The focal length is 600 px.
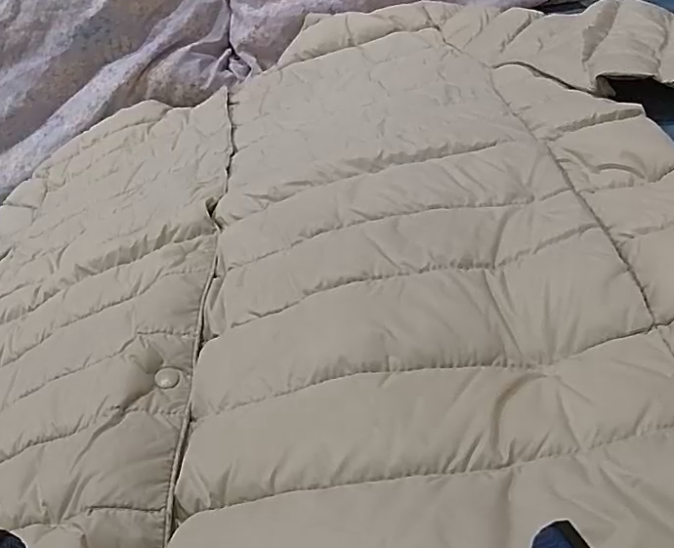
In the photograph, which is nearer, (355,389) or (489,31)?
(355,389)

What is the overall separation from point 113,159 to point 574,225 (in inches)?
16.13

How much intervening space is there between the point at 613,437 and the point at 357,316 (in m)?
0.110

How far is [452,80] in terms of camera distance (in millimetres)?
399

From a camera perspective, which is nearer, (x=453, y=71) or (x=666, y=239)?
(x=666, y=239)

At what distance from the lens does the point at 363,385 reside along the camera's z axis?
0.689 feet

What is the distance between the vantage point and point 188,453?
0.214 m

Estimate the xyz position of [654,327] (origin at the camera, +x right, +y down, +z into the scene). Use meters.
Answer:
(0.111, 0.015, 0.189)

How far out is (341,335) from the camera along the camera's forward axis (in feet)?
0.756

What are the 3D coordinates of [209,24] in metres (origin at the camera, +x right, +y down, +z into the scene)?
(-0.129, -0.270, 0.599)

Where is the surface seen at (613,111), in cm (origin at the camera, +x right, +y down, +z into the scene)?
(15.0, -9.1, 29.5)

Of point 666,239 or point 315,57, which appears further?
point 315,57

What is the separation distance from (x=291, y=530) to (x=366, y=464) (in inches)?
1.26

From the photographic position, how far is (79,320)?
1.037 feet

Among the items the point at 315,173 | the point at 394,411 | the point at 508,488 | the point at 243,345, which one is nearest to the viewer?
the point at 508,488

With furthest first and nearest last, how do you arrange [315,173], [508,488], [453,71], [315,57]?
[315,57]
[453,71]
[315,173]
[508,488]

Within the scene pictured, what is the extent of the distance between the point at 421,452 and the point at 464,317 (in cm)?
6.1

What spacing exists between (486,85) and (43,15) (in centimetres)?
48.0

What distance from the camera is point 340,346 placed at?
0.742 ft

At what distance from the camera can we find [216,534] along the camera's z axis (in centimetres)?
17.8

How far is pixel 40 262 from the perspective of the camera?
40.6cm

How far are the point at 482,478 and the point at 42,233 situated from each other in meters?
0.414

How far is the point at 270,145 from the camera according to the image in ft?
1.319
